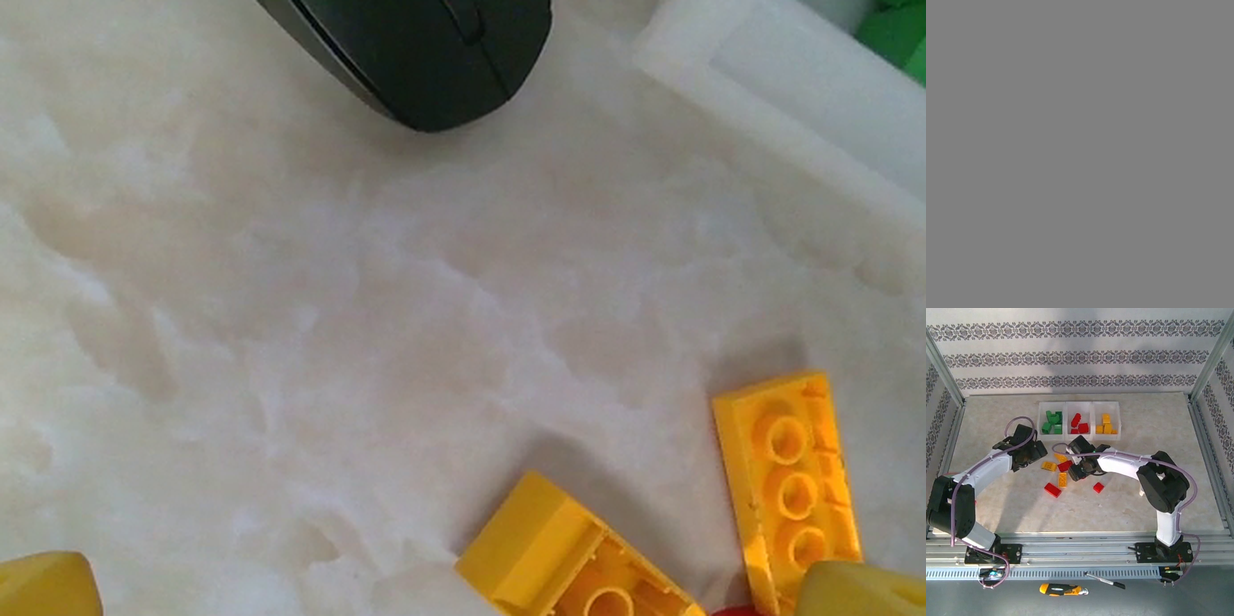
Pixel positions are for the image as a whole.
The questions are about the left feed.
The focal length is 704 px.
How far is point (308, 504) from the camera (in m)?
0.170
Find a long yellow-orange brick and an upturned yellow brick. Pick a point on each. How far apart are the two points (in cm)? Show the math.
Long yellow-orange brick: at (786, 483), depth: about 19.1 cm
Upturned yellow brick: at (586, 602), depth: about 16.6 cm
Gap across the image: about 6.4 cm
Depth gap = 19.1 - 16.6 = 2.5 cm
Distance = sqrt(gap across the image^2 + depth gap^2) = sqrt(6.4^2 + 2.5^2) = 6.9 cm
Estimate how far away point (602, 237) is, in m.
0.190
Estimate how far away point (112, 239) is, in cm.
15.9
